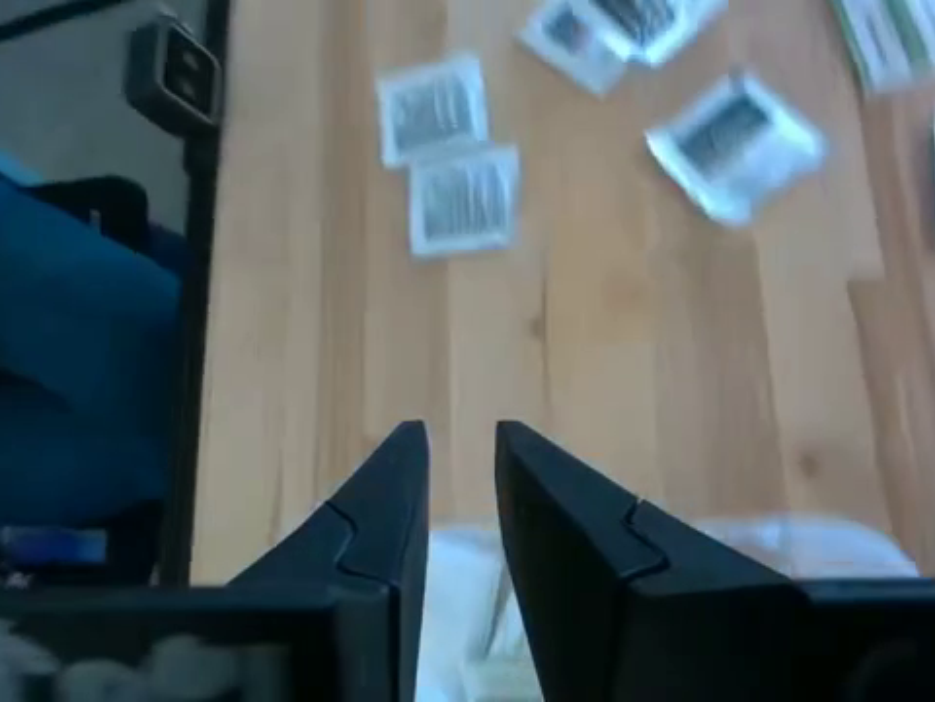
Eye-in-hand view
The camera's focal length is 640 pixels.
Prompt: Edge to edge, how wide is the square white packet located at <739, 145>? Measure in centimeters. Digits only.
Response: 5.3

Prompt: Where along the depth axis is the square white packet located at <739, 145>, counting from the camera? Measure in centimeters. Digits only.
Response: 27.1

